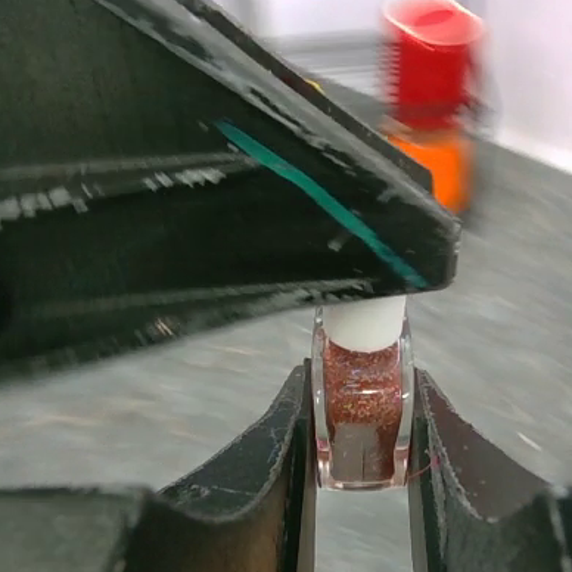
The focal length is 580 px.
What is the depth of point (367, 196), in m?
0.089
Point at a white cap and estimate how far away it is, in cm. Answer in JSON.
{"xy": [367, 325], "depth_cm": 11.0}
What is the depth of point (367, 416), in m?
0.112
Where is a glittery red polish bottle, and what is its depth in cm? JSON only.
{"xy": [361, 357], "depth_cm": 11.3}
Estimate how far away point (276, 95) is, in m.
0.078
